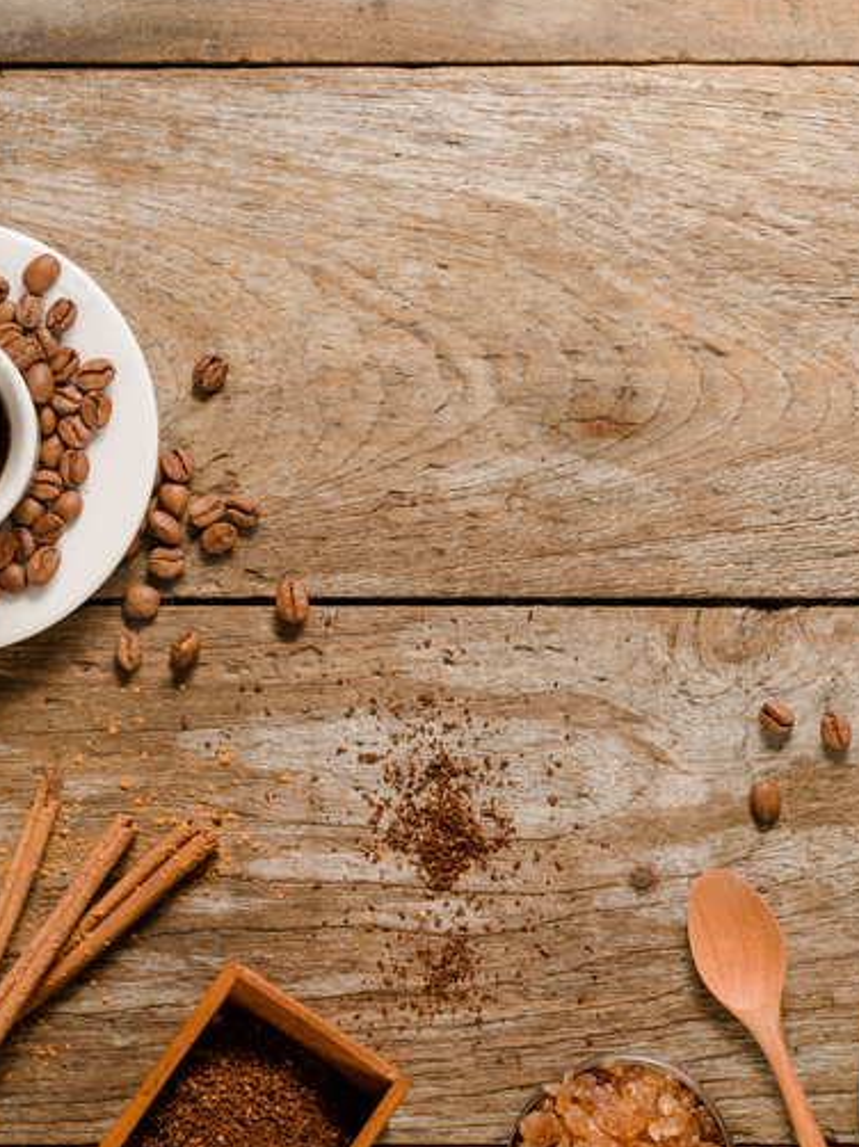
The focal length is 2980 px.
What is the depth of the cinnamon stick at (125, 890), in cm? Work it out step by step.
Edges: (67, 945), (197, 824)
Actual size: about 5.2 cm
Size in the image = sqrt((197 - 67)^2 + (945 - 824)^2) = 178 px
Depth = focal length * actual size / size in the image = 2980 * 5.2 / 178 = 87.1 cm
